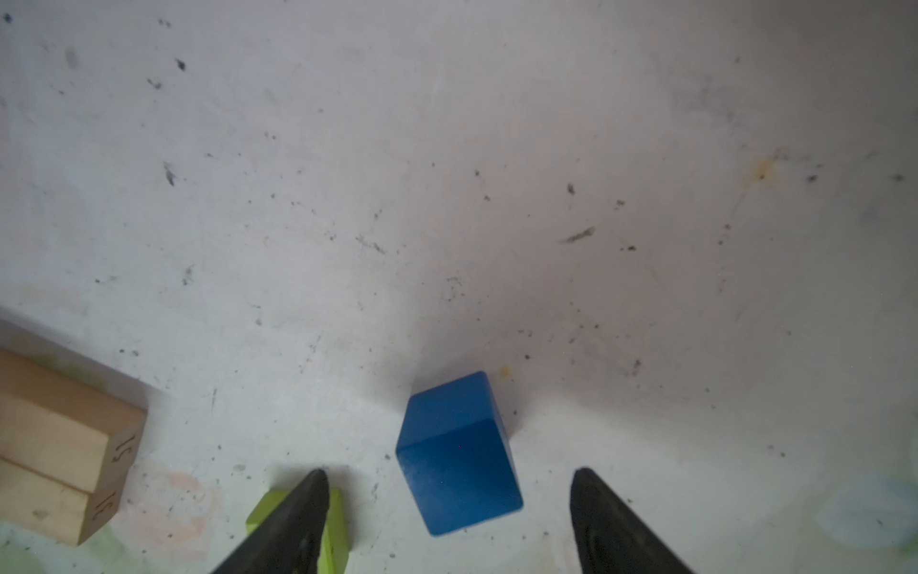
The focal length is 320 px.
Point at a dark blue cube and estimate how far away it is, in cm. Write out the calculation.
Location: (457, 457)
Edge pixels: (402, 472), (506, 438)
Apparent size = sqrt((506 - 402)**2 + (472 - 438)**2) = 109 px
Actual size ~ 3.1 cm
Distance from the camera = focal length * actual size / apparent size = 320 * 3.1 / 109 = 9.1 cm
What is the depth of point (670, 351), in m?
0.114
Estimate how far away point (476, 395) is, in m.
0.101
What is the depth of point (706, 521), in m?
0.129
